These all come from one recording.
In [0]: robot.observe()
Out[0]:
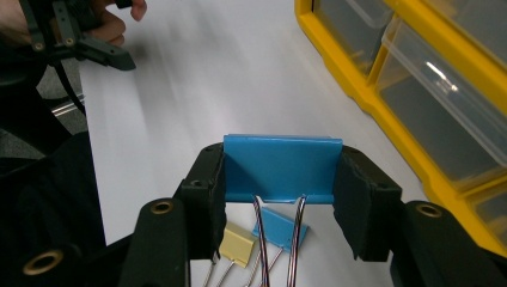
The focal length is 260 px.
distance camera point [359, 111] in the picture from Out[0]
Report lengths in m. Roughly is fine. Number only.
0.27
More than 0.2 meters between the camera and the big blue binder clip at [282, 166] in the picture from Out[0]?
No
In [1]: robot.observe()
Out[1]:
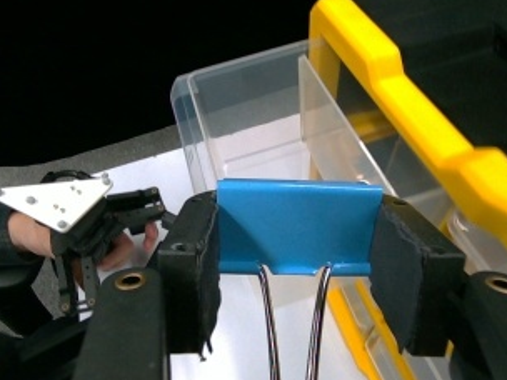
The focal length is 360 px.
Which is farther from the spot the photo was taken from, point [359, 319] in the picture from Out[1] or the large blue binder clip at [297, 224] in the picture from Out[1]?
point [359, 319] in the picture from Out[1]
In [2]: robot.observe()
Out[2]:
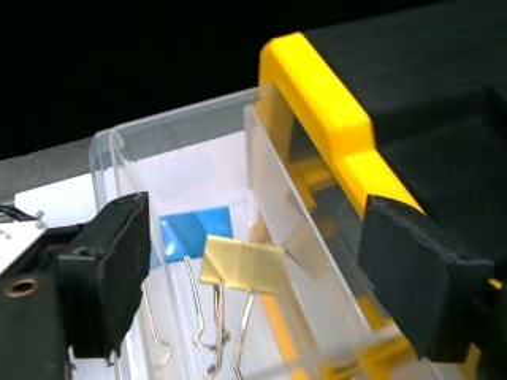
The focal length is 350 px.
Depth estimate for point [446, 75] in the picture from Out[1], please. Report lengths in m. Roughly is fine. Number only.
0.16
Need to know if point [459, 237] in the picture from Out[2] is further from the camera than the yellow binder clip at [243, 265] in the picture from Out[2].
No
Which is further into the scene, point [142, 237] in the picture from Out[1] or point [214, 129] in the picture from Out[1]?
point [142, 237] in the picture from Out[1]
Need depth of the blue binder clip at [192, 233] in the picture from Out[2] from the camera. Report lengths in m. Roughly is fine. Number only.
0.20
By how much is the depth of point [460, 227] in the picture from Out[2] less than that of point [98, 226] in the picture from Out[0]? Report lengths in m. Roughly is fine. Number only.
0.20
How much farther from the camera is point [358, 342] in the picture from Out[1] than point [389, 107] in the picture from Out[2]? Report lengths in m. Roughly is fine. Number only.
0.23
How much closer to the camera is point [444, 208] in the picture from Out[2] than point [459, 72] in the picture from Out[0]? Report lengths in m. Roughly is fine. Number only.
0.03
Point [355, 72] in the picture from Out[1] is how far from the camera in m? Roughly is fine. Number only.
0.18
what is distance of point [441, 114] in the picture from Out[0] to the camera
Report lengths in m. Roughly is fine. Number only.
0.18
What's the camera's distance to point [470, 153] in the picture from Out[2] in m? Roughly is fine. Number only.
0.13
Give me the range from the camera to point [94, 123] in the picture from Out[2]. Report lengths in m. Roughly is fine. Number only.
1.17
